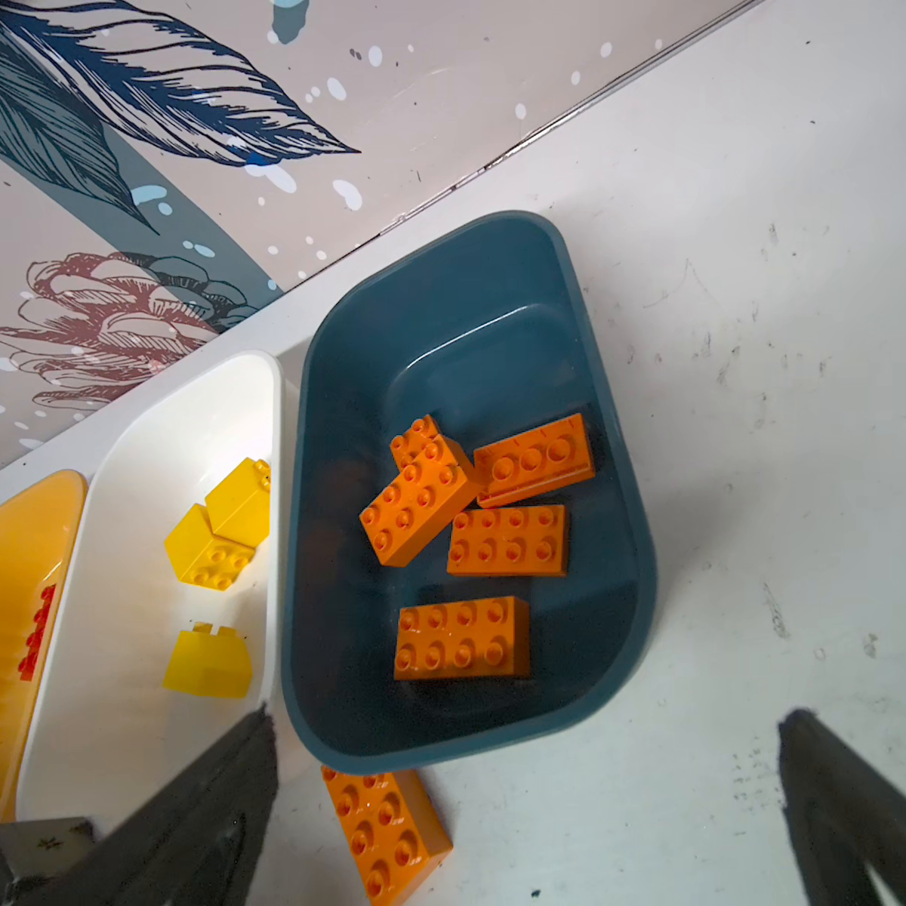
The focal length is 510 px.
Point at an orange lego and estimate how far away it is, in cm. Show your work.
Location: (385, 824)
Endpoints: (348, 840), (433, 807)
Size in pixels = √((433 − 348)² + (840 − 807)²) = 91 px
Real size ≈ 3.8 cm
Depth = focal length × real size ÷ size in pixels = 510 × 3.8 ÷ 91 = 21.3 cm
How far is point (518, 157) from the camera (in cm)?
40.8
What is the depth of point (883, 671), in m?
0.19
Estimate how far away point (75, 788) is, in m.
0.26
